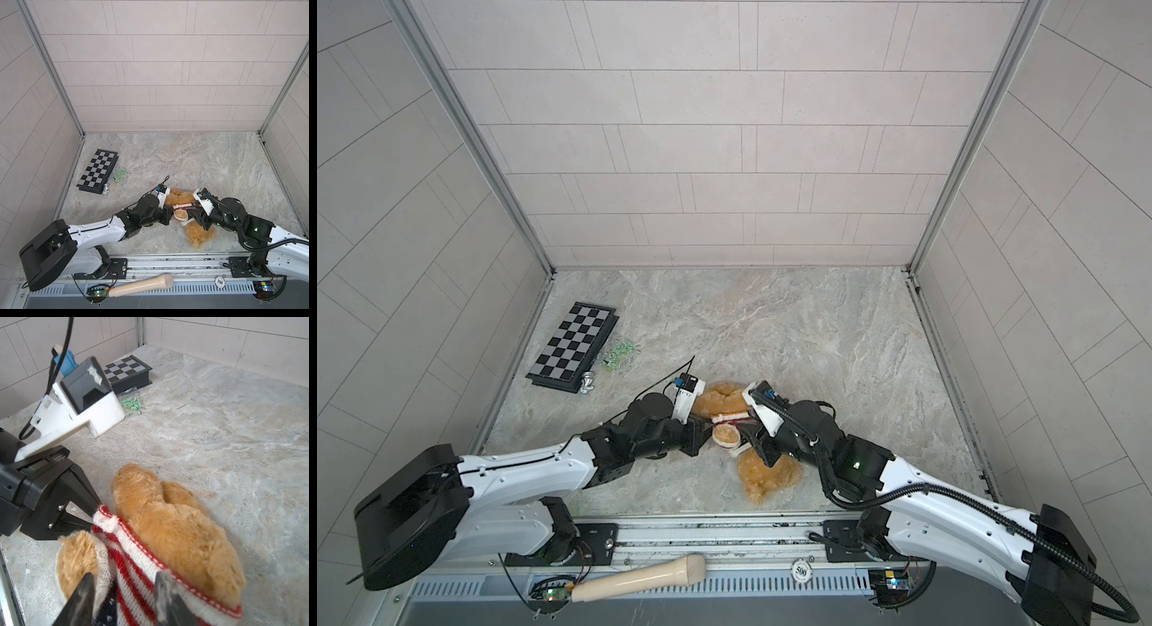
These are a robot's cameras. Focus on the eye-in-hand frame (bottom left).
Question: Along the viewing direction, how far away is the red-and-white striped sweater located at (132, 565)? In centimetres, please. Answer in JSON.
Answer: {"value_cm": 12.5}

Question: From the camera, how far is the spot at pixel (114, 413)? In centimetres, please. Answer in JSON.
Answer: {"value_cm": 12.9}

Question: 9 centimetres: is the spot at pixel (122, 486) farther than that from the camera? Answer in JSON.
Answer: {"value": true}

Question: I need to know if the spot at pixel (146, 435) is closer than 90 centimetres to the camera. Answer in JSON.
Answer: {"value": true}

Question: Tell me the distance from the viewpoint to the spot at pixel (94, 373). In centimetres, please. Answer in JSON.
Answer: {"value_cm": 12.1}

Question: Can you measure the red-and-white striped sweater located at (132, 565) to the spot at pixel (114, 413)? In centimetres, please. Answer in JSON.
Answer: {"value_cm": 10.7}

